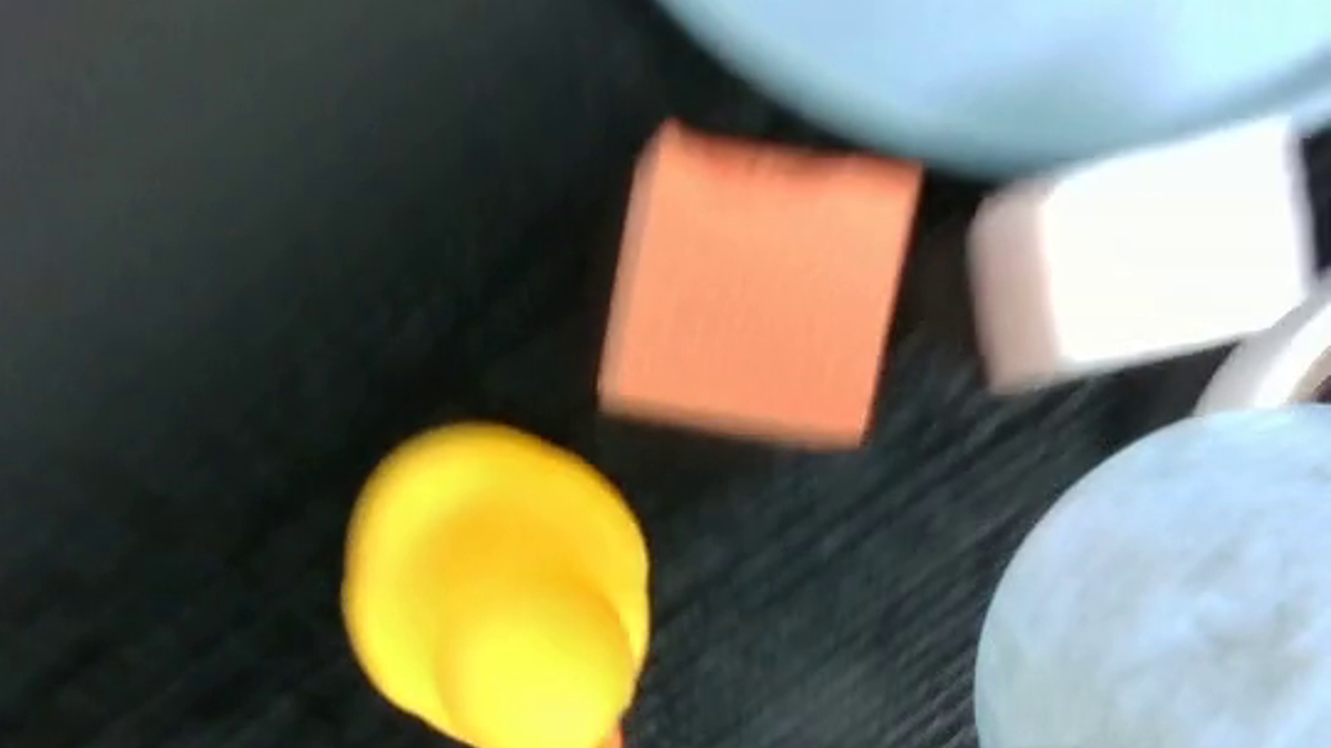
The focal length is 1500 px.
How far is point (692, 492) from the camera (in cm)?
27.2
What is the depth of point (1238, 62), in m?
0.270
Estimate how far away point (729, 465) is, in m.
0.273
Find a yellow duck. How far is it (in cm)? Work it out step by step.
Pixel: (495, 561)
Endpoints: (346, 558), (647, 630)
Size in the image = sqrt((647 - 346)^2 + (630 - 558)^2) = 309 px
True size: about 5.2 cm
Distance from the camera = focal length * true size / size in the image = 1500 * 5.2 / 309 = 25.2 cm
